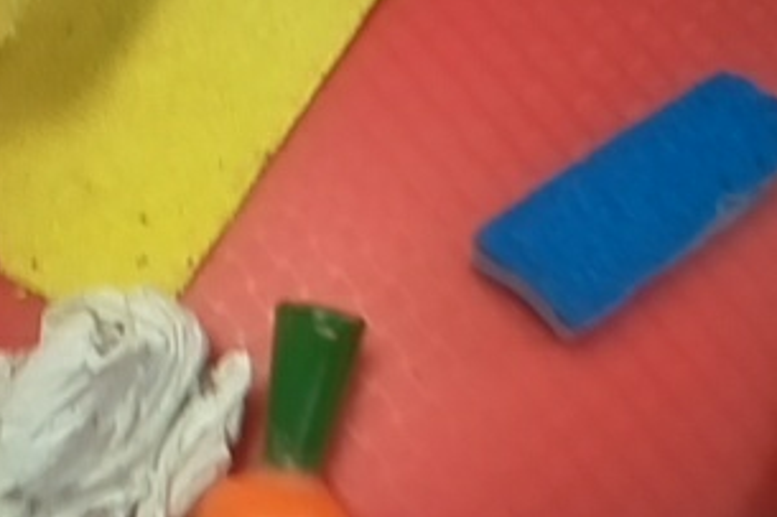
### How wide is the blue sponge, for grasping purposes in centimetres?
The span of the blue sponge from edge to edge is 2.7 cm.

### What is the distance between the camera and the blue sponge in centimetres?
The distance between the lens and the blue sponge is 16.9 cm.

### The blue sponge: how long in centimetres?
Lengthwise, the blue sponge comes in at around 6.8 cm.

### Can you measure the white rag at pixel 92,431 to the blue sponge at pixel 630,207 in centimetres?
Between the white rag at pixel 92,431 and the blue sponge at pixel 630,207, the distance is 11.1 cm.

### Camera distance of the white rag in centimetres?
The estimated depth of the white rag from the camera is 14.0 cm.

